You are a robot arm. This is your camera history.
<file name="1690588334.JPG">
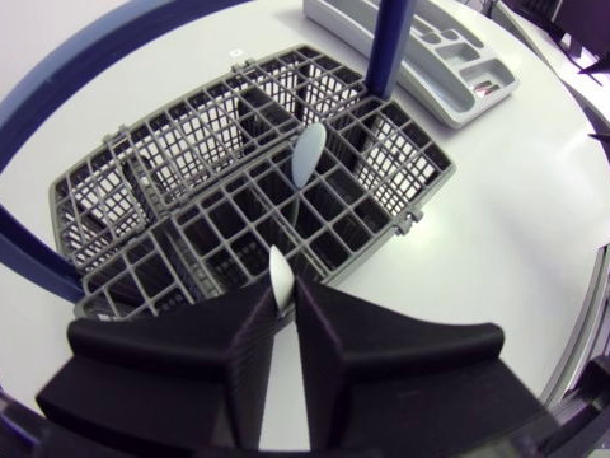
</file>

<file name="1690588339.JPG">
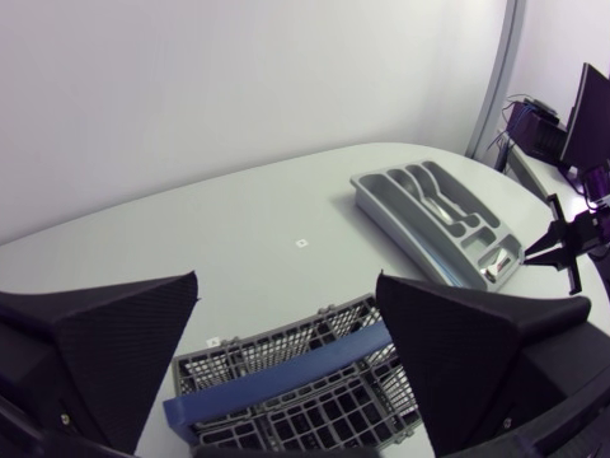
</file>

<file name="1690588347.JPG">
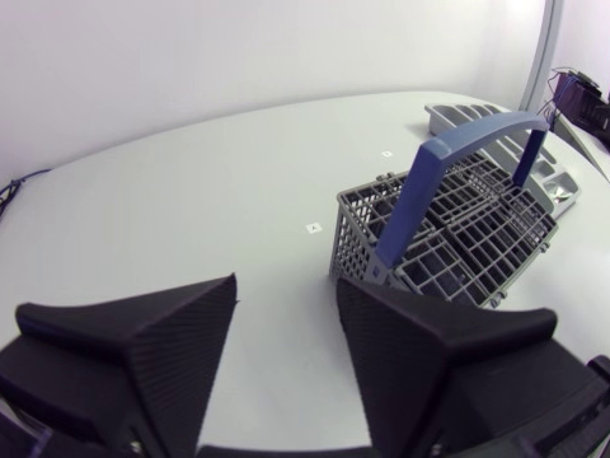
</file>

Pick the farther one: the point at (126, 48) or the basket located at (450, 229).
the point at (126, 48)
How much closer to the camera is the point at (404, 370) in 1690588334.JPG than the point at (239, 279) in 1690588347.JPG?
27.9 cm
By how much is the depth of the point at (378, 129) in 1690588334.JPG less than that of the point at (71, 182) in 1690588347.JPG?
24.8 cm
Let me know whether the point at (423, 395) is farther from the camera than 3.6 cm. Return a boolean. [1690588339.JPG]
true
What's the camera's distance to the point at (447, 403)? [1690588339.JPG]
6.0 cm
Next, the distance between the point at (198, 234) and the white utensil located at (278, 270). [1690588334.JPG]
5.4 cm
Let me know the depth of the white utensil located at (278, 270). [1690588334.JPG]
10.3 cm
